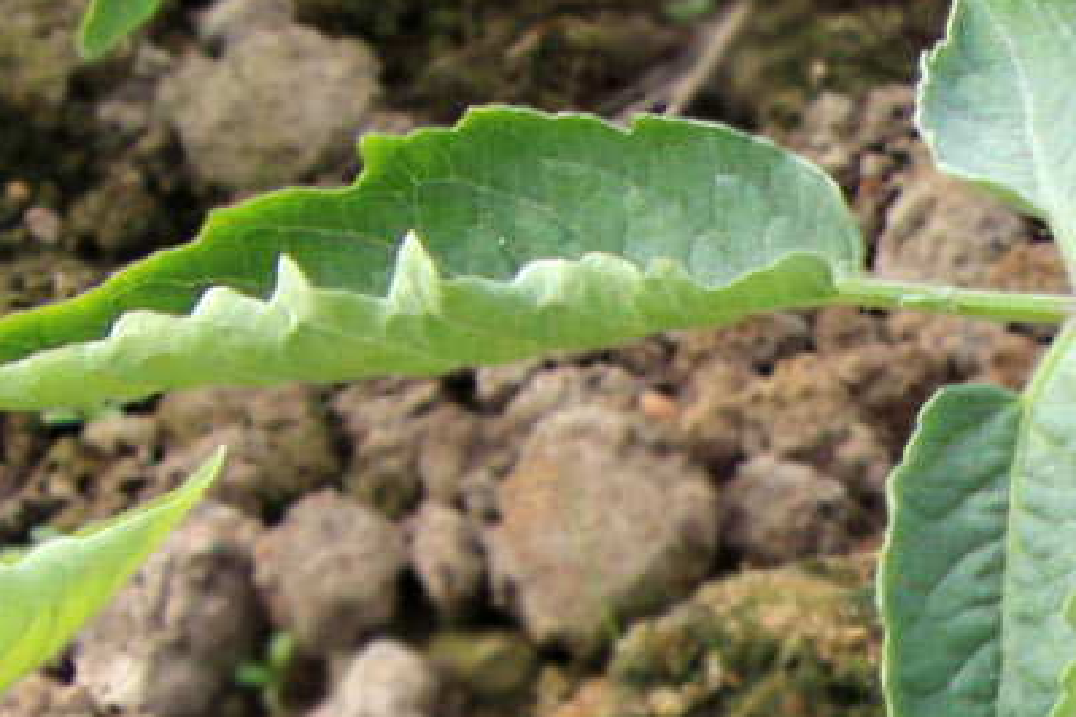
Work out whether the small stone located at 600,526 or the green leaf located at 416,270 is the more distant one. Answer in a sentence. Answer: I'd go with the small stone.
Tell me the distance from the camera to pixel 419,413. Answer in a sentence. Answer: It's about 13.6 inches away.
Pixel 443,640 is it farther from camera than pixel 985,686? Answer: Yes
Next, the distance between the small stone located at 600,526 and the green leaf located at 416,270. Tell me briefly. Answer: Approximately 3.4 inches.
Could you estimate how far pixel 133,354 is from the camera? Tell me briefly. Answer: Roughly 9.7 inches from the viewpoint.
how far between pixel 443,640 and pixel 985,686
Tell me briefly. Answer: Just about 3.9 inches.
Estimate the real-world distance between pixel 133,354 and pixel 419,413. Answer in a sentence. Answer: It's about 4.0 inches.
